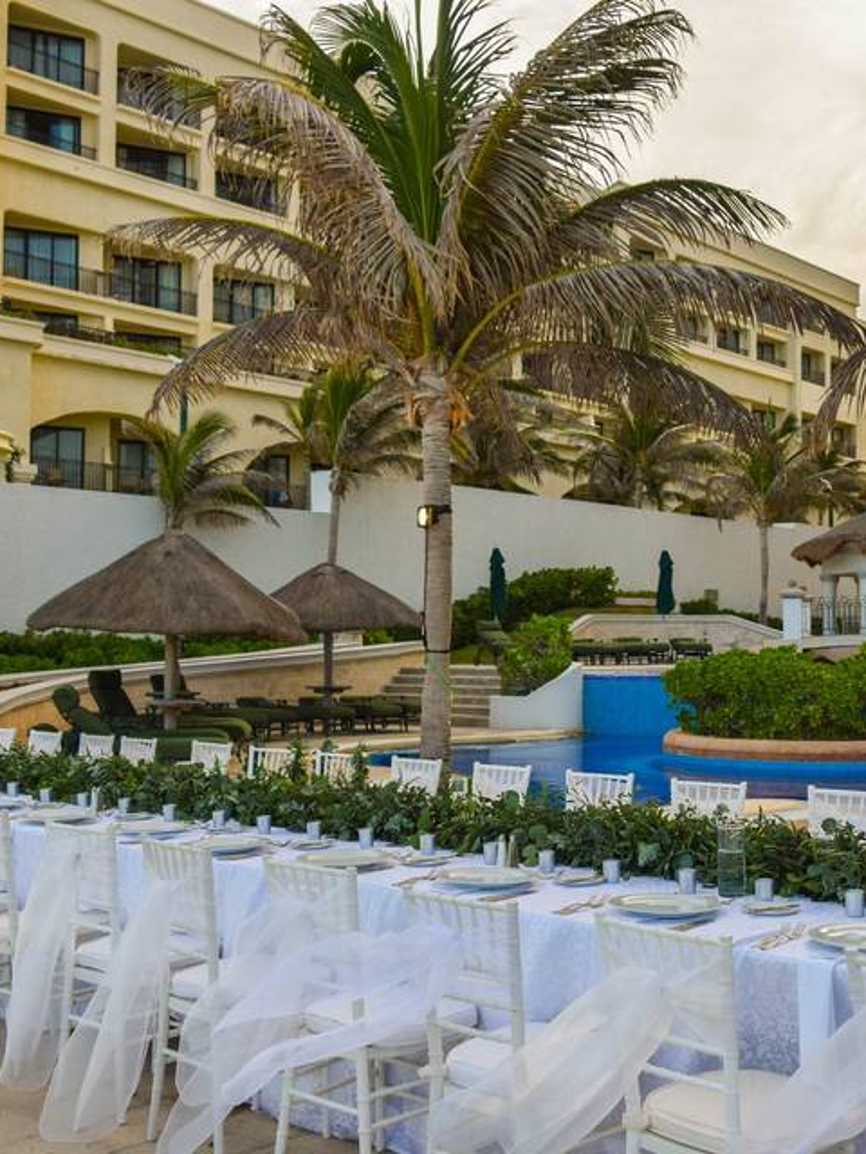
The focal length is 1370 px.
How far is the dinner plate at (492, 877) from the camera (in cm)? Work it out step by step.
Edge pixels: (437, 878), (536, 879)
True span ≈ 39.8 cm
Span in the image = √((536 − 437)² + (879 − 878)²) = 99 px
Depth = focal length × true span / span in the image = 1370 × 39.8 / 99 = 550.8 cm
